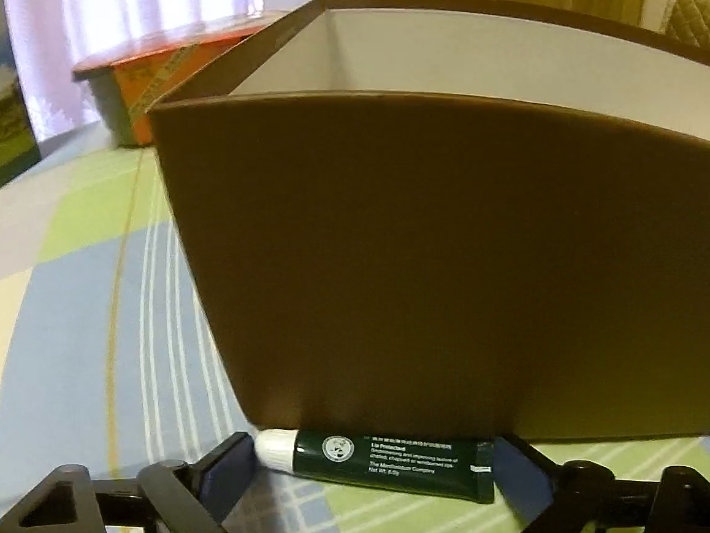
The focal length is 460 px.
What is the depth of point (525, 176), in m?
0.081
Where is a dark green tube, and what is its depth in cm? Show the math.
Location: (394, 467)
Edges: (372, 489), (375, 437)
Span in pixels = √((375 − 372)² + (489 − 437)²) = 52 px
Physical span ≈ 1.8 cm
Distance from the camera = focal length × physical span ÷ span in pixels = 460 × 1.8 ÷ 52 = 15.9 cm
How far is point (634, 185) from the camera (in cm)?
7.9
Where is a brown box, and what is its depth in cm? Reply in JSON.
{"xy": [498, 251], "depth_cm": 9.6}
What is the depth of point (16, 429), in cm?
15.7
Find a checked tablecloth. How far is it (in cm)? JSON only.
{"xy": [38, 300], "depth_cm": 21.3}
